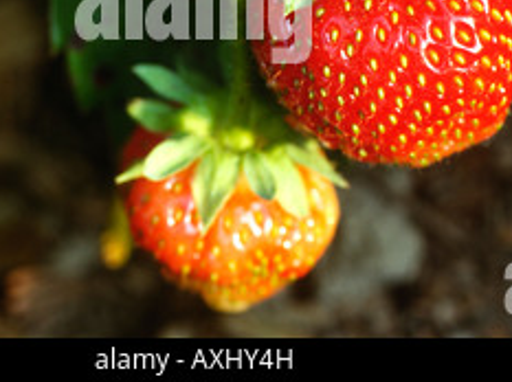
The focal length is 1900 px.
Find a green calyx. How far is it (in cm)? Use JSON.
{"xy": [220, 145], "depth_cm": 23.1}
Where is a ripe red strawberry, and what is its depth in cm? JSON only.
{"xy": [416, 49], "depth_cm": 21.2}
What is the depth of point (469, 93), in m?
0.215
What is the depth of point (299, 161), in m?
0.231
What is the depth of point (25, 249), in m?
0.297
